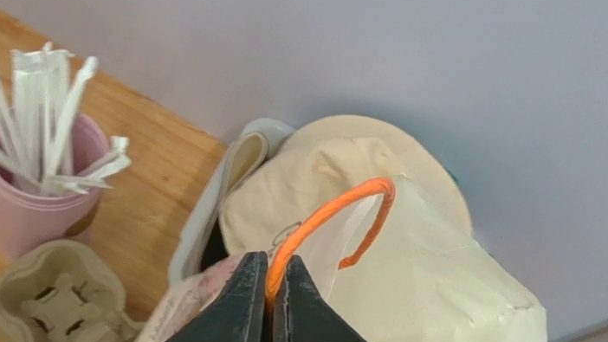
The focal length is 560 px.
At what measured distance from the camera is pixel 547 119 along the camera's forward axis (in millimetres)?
576

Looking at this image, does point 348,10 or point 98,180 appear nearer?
point 98,180

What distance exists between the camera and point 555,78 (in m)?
0.54

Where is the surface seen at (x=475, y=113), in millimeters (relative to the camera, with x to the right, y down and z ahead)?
(178, -59, 599)

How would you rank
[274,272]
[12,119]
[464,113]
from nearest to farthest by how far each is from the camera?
1. [274,272]
2. [12,119]
3. [464,113]

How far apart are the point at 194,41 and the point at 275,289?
58.7 cm

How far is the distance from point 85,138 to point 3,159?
78 millimetres

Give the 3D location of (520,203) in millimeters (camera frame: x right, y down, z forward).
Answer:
(251, 39, 666)

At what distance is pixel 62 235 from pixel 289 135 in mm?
285

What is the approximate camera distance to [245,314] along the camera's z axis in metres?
0.10

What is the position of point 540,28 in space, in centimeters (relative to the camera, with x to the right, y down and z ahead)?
(20.8, -12.6, 51.4)

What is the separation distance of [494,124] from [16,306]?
1.688ft

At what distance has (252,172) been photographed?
59.0 centimetres

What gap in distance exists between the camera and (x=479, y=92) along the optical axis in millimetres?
579

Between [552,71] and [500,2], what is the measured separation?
8.6 cm

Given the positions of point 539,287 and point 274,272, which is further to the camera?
point 539,287

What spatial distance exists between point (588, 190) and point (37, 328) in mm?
582

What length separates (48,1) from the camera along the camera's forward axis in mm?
694

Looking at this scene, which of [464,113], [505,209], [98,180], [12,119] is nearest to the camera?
[98,180]

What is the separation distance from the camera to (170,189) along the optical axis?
2.282 ft

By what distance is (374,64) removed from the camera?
59.9 centimetres

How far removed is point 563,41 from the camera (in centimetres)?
51.6

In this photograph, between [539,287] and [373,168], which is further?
[539,287]
